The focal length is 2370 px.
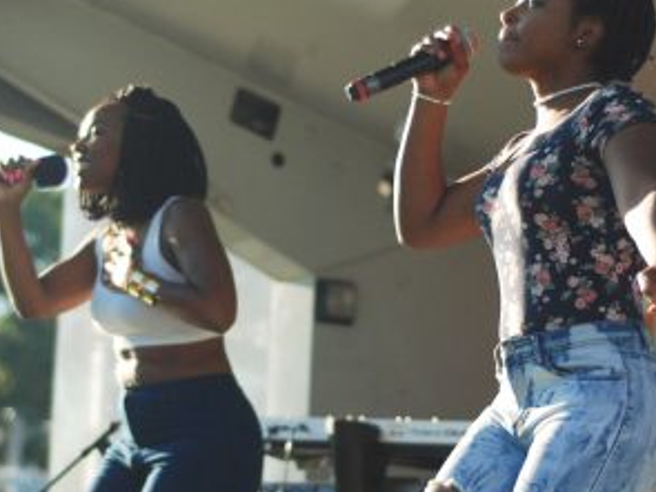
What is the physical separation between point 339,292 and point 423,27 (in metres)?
1.11

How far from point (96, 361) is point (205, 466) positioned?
4.06m

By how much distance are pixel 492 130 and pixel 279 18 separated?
0.94m

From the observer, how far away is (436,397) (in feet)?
28.0

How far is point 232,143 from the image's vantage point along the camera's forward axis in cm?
811

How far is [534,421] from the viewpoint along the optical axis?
3.98 metres

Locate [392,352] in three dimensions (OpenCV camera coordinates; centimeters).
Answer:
(23, 38, 842)

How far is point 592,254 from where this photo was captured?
4.01 metres

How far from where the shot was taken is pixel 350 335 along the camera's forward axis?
8330 mm

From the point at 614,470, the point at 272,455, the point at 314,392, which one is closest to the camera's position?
the point at 614,470

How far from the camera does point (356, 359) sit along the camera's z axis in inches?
328

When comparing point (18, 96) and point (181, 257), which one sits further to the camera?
point (18, 96)

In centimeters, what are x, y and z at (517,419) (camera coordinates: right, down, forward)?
(32, 30, 404)

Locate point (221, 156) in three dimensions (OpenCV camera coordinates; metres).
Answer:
(-0.36, -0.30, 8.05)

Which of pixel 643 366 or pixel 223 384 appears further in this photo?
pixel 223 384

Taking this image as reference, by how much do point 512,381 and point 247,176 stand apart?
412 centimetres

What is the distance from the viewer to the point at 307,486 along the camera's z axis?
6.84m

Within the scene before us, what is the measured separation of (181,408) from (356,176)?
3279 millimetres

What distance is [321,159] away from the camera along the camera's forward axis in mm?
8349

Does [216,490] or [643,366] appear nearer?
[643,366]

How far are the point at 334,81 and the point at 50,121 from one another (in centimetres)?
104

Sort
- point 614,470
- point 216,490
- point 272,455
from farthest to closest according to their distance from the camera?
point 272,455 → point 216,490 → point 614,470

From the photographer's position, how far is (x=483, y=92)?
793 cm
